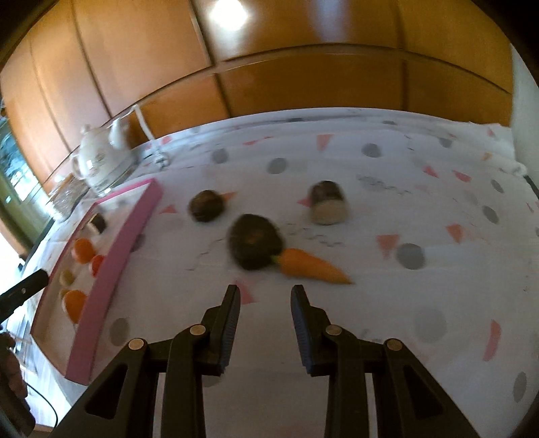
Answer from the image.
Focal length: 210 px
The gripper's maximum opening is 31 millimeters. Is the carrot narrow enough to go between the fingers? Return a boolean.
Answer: true
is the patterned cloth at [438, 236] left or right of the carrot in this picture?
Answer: right
